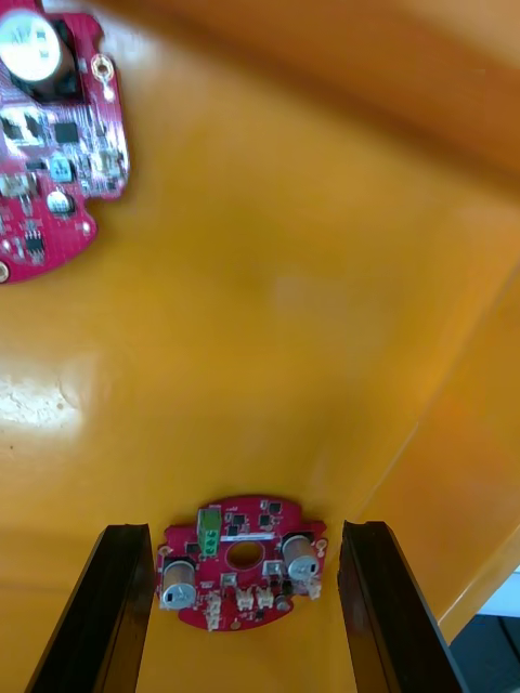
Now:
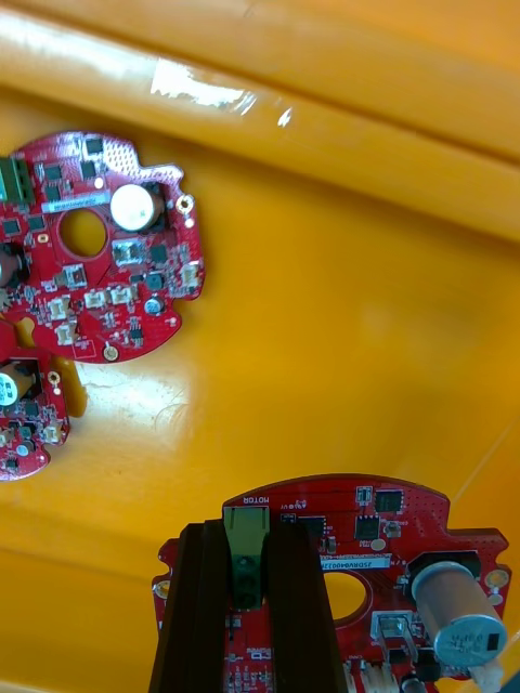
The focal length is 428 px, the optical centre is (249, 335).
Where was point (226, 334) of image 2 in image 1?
[154, 255]
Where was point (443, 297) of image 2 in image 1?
[399, 215]
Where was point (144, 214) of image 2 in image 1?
[47, 57]
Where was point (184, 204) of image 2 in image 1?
[102, 68]
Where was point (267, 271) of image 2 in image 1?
[206, 172]
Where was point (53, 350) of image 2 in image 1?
out of view
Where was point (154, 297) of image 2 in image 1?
[60, 191]
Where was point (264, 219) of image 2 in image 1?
[205, 102]
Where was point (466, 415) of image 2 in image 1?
[415, 354]
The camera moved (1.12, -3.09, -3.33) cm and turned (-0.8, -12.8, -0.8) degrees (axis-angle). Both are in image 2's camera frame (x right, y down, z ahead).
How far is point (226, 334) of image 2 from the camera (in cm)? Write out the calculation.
In image 1: (154, 255)
Lens distortion: small
With the camera's turn undone = (154, 255) rotated by (0.8, 12.8, 0.8) degrees = (252, 250)
Disparity in y = 250 − 334 = -84 px
Pixels from centre = 250 − 335 = -85 px
Depth = (focal length × move down − pixels from centre × move ahead) / disparity = (428 × (-3.09) − (-85) × (-3.33)) / (-84) = (-1322.52 − 283.05) / (-84) = -1605.57 / (-84) = 19.1 cm
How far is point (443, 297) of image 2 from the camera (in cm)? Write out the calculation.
In image 1: (399, 215)
Lens distortion: small
With the camera's turn undone = (399, 215) rotated by (0.8, 12.8, 0.8) degrees = (521, 197)
Disparity in y = 197 − 297 = -100 px
Pixels from centre = 197 − 335 = -138 px
Depth = (focal length × move down − pixels from centre × move ahead) / disparity = (428 × (-3.09) − (-138) × (-3.33)) / (-100) = (-1322.52 − 459.54) / (-100) = -1782.06 / (-100) = 17.8 cm
